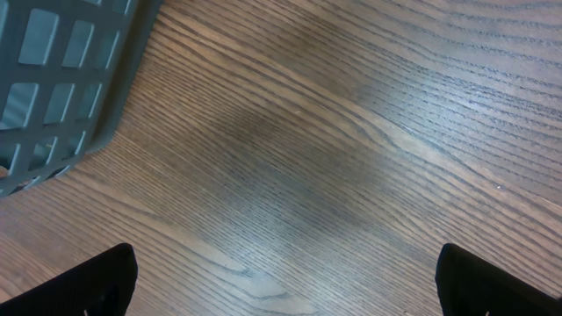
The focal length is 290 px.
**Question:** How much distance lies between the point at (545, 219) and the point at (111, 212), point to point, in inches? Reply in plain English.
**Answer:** approx 13.5 inches

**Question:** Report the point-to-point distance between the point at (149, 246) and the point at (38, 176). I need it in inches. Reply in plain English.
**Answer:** The distance is about 4.4 inches.

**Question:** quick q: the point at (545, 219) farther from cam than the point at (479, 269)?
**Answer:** Yes.

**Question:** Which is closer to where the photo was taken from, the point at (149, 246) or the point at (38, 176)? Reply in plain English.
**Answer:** The point at (38, 176) is closer.

